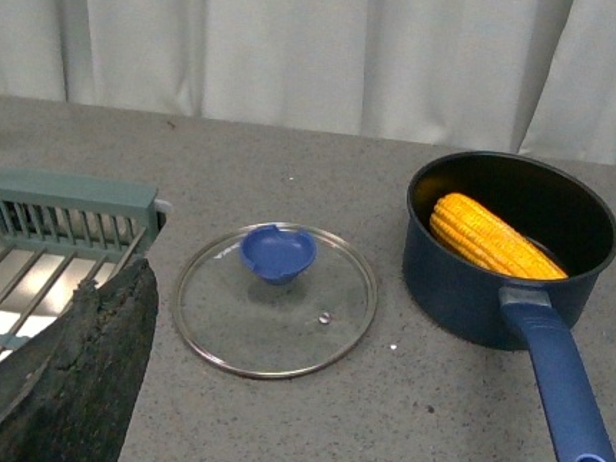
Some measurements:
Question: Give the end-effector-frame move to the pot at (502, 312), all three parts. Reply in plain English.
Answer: 0.102 metres right, 0.207 metres down and 0.212 metres forward to reach the pot.

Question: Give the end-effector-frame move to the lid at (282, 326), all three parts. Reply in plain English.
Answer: 0.053 metres left, 0.264 metres down and 0.257 metres forward to reach the lid at (282, 326).

